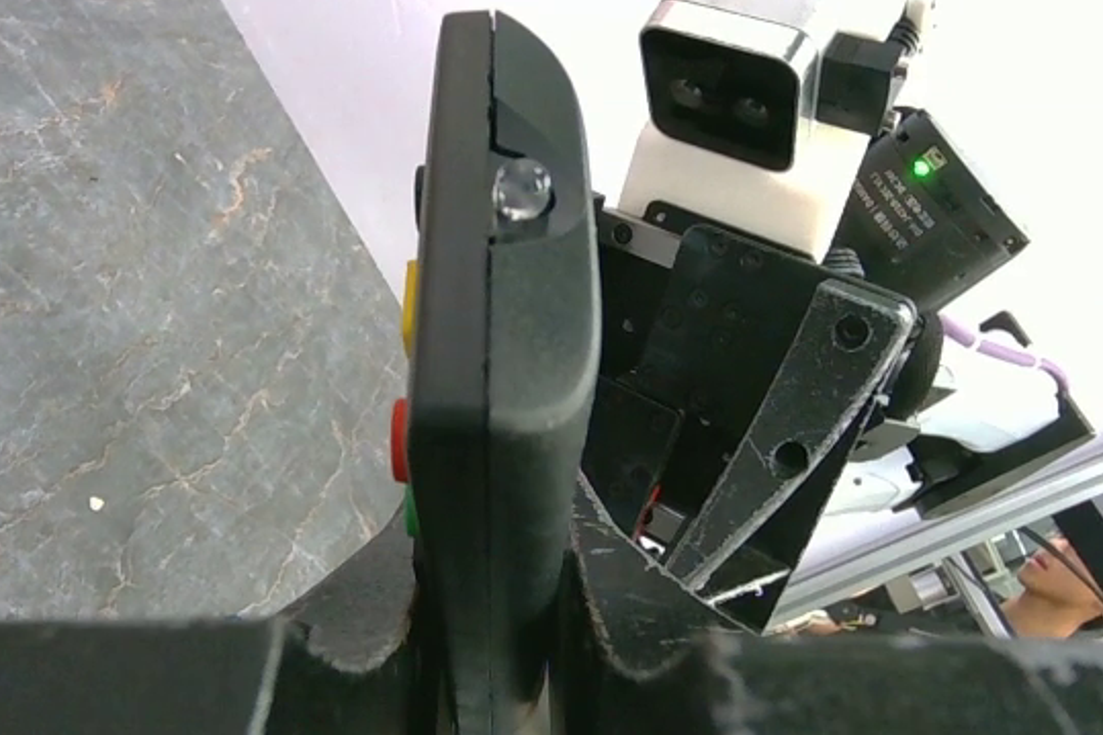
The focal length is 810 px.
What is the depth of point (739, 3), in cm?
18.6
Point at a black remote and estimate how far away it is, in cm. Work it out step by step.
Location: (506, 398)
Edge pixels: (412, 406), (588, 415)
Size in pixels = √((588 − 412)² + (415 − 406)²) = 176 px
Actual size ≈ 1.3 cm
Distance = focal length × actual size / size in pixels = 810 × 1.3 / 176 = 6.0 cm
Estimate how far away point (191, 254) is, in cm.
50.0
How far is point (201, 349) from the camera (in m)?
0.464
